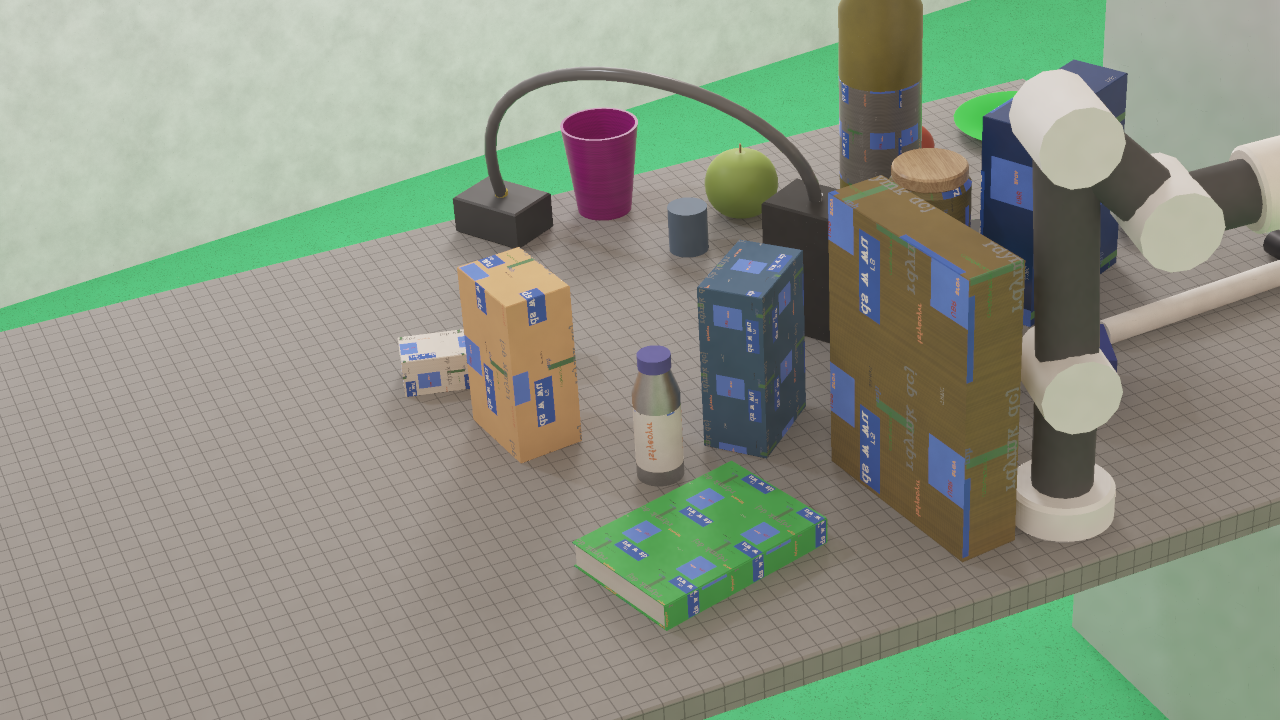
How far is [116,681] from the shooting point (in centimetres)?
181.9

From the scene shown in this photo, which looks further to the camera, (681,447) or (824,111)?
(824,111)

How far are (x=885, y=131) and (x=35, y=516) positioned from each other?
0.952 metres

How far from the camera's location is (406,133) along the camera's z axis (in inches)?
179.92

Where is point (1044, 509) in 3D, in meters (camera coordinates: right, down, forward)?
(0.340, 0.126, 1.898)

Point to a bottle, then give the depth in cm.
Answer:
(657,419), 198.1 cm

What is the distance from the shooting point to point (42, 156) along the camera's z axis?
163.58 inches

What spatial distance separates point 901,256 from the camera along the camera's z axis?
72.04 inches

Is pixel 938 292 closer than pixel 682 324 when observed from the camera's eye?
Yes

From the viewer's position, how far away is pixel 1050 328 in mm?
1827

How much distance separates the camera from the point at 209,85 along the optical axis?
4283 millimetres

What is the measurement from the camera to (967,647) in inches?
126.28

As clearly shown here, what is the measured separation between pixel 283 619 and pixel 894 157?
0.876m

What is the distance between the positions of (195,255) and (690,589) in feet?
8.922

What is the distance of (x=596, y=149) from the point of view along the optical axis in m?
2.414

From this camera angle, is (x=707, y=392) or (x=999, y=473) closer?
(x=999, y=473)

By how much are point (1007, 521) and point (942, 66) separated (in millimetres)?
3174

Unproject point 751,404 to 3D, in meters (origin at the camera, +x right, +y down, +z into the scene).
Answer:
(0.100, 0.040, 2.023)
